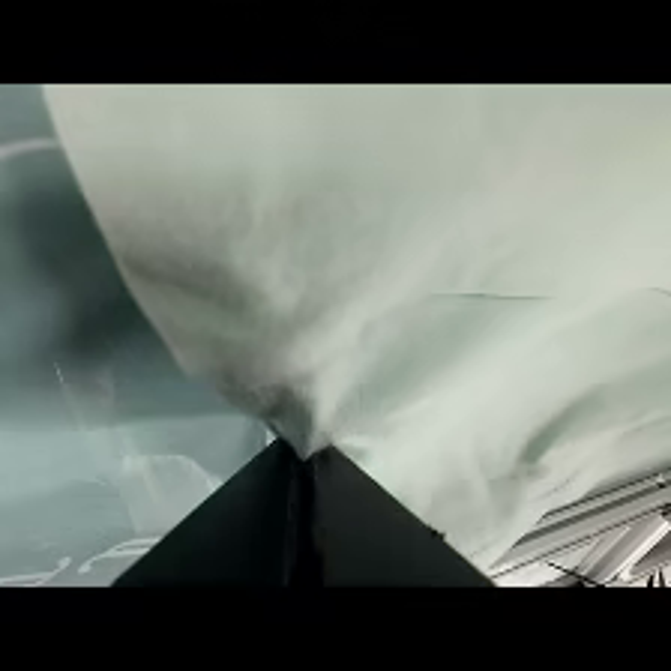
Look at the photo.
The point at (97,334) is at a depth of 0.132 m.
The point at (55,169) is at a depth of 0.107 m.
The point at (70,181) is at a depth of 0.109 m.
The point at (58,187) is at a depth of 0.109 m.
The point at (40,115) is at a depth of 0.101 m.
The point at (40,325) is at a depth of 0.126 m.
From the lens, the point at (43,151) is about 0.104 m away.
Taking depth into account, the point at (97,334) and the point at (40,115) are 0.044 m apart.
